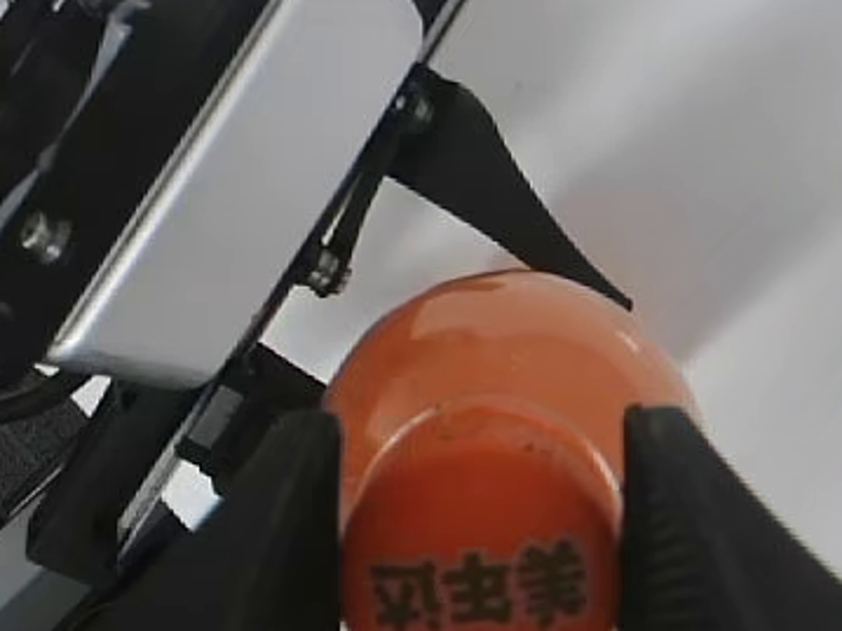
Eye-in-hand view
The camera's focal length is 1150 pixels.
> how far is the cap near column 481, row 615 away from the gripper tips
1.2 cm
